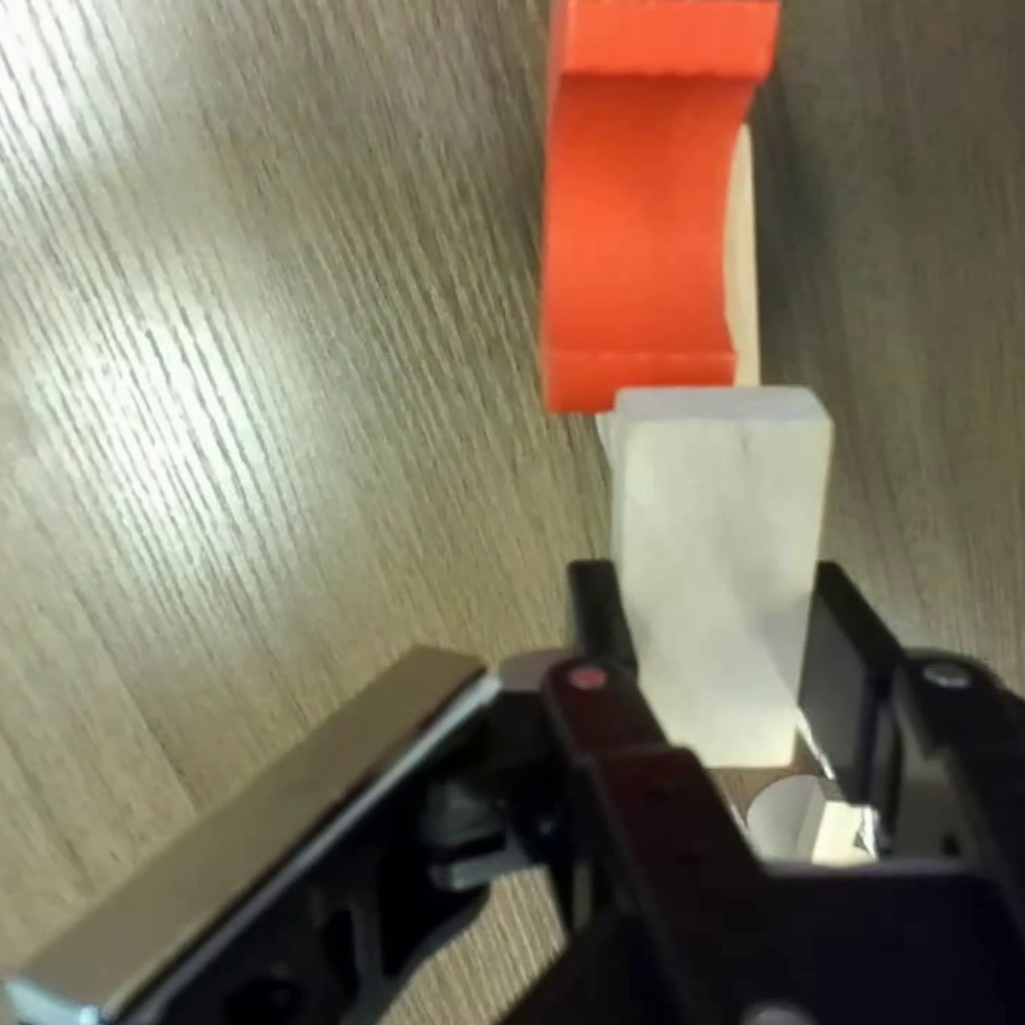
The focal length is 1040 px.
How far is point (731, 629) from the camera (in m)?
0.160
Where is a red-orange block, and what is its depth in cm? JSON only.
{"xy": [625, 229], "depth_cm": 16.7}
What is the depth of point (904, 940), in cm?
8.4
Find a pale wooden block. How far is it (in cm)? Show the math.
Pixel: (723, 528)
Edge pixels: (715, 387), (722, 767)
Size in the image = sqrt((722 - 715)^2 + (767 - 387)^2) = 380 px
Actual size: about 6.0 cm
Depth = focal length * actual size / size in the image = 1040 * 6.0 / 380 = 16.4 cm
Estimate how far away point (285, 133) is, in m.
0.224
